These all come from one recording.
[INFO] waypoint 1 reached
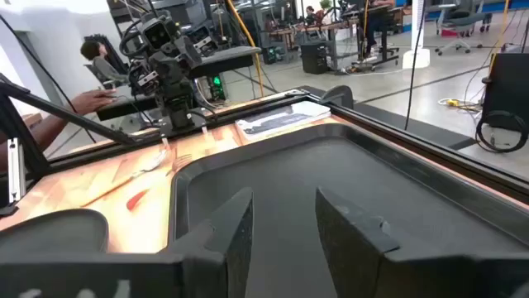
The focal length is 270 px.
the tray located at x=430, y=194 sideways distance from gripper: Right 205 mm
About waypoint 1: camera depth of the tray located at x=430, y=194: 344 mm
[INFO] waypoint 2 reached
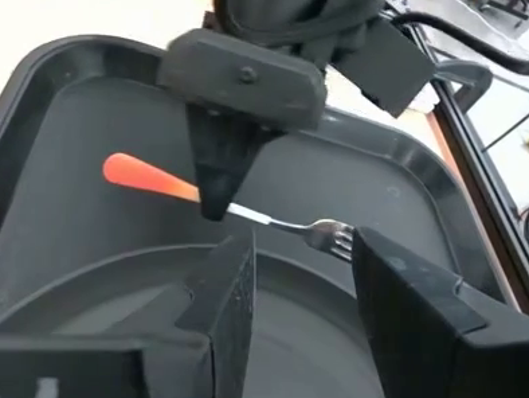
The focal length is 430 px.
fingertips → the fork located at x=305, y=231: 190 mm
